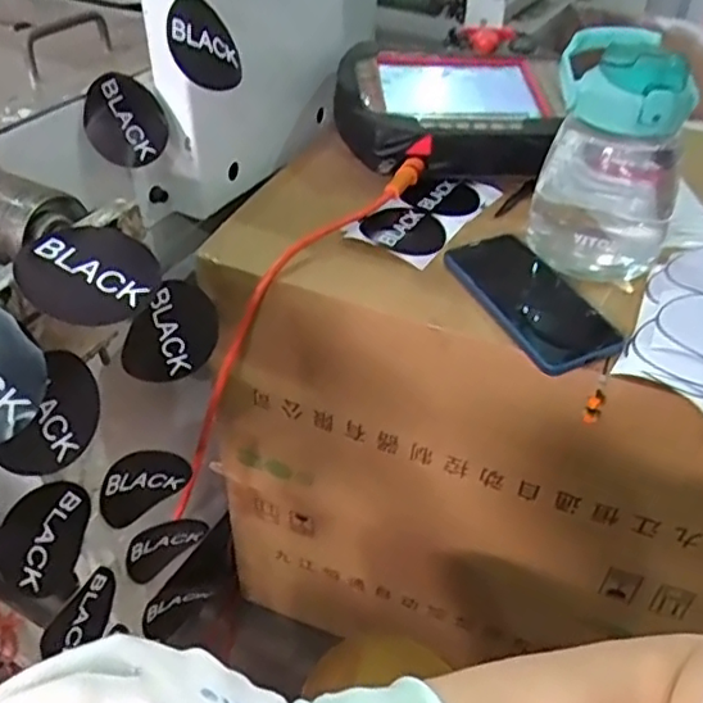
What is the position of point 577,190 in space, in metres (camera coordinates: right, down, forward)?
(0.239, -0.170, 0.759)

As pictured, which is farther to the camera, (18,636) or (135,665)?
(18,636)

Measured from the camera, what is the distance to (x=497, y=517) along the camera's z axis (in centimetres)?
67.7

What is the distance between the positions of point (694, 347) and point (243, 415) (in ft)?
1.396

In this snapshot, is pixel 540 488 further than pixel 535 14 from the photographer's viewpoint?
No

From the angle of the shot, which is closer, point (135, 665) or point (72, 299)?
point (135, 665)

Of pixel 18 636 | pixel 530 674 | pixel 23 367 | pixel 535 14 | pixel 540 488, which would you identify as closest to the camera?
pixel 530 674

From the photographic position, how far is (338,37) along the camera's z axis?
824 mm

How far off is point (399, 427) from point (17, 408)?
1.200 ft

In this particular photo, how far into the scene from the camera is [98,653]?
24.5cm

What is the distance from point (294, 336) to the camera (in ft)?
2.136

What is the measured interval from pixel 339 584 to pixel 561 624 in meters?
0.270

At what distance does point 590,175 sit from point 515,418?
0.277 m

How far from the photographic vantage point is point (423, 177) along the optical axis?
2.433ft

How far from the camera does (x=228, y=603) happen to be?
1017mm

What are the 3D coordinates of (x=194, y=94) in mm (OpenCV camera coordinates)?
(-138, -226, 633)

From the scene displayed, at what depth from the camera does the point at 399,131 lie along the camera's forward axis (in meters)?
0.704

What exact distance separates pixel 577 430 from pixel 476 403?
0.084 m

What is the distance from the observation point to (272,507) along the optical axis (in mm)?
855

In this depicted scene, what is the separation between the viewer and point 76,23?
0.624 meters

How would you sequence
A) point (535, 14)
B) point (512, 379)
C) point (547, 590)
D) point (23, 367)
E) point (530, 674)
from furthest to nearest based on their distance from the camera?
point (535, 14), point (547, 590), point (512, 379), point (23, 367), point (530, 674)

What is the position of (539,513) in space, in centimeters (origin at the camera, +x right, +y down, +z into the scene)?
(17.1, 14.8, 65.5)

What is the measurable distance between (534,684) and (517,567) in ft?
1.314
